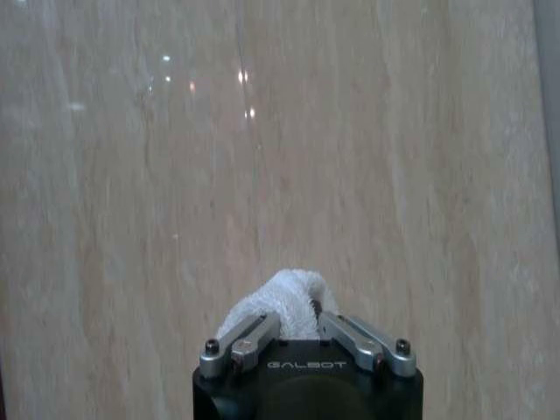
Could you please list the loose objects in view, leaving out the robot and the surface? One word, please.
Cloth

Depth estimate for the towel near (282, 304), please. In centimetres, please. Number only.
17

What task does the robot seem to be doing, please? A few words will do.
Wiping the surface

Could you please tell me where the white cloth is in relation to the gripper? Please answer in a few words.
Between the gripper's fingers

